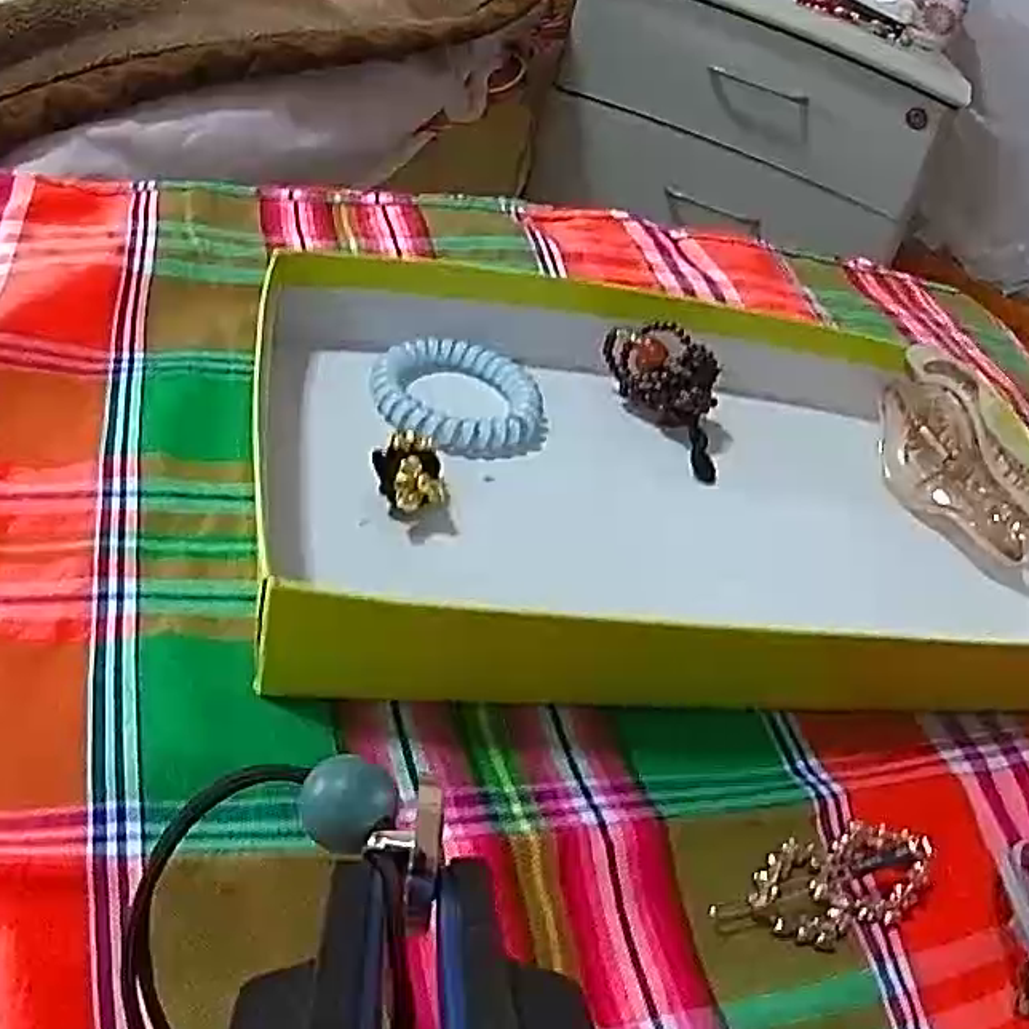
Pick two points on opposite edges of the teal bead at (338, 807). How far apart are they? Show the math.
Actual span ≈ 1.3 cm
Edge pixels: (310, 836), (379, 768)
Apparent span = √((379 − 310)² + (836 − 768)²) = 97 px
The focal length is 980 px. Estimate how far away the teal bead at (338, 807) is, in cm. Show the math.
Depth = focal length × actual span ÷ apparent span = 980 × 1.3 ÷ 97 = 13.1 cm
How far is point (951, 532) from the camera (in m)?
0.303
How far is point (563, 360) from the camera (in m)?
0.323
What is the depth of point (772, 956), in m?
0.193
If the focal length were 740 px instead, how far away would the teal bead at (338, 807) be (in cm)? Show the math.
Depth = focal length × actual span ÷ apparent span = 740 × 1.3 ÷ 97 = 9.9 cm
